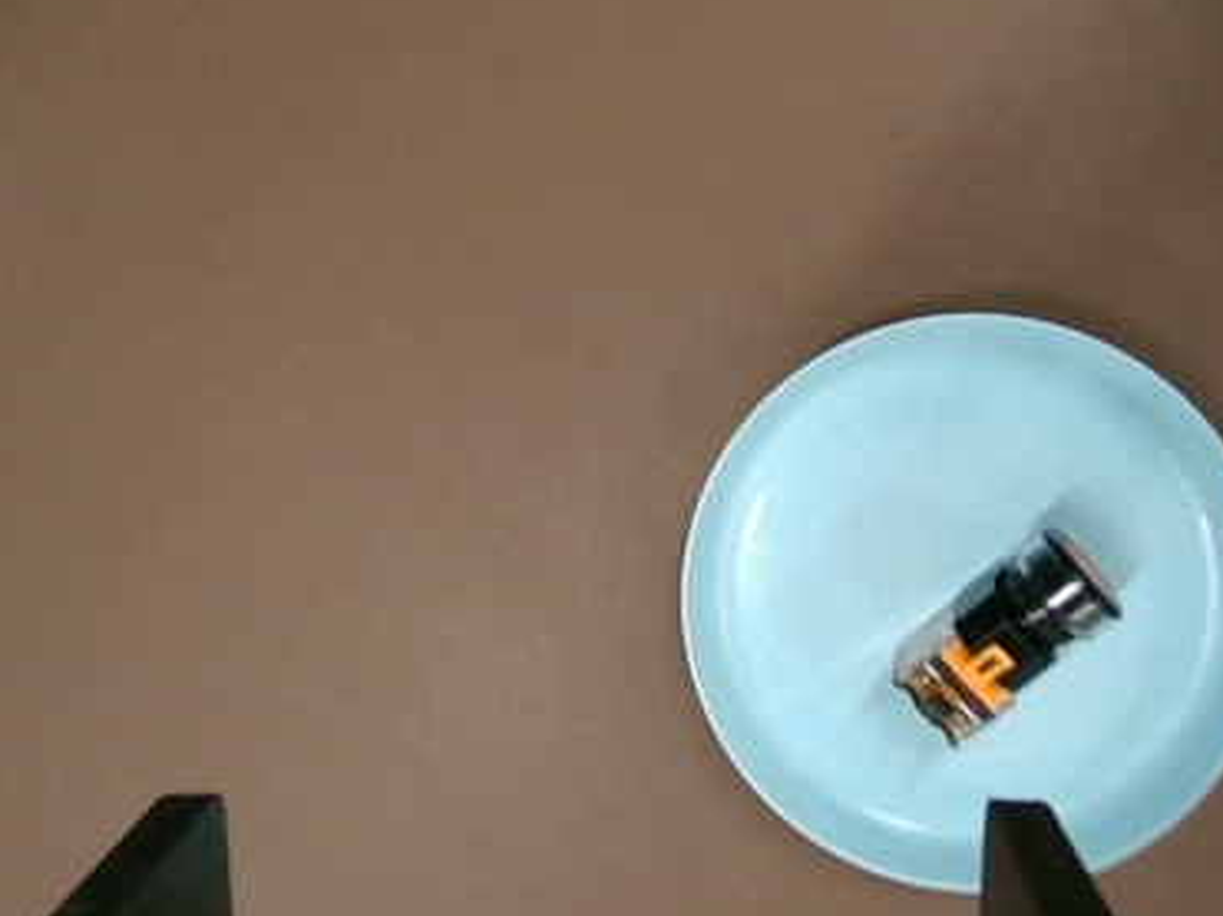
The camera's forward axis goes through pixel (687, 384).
Operator: Assuming the axes x right, y down, z forward, what is the location of the orange switch in millimetres relative to the camera?
Robot: (98, 77, 387)
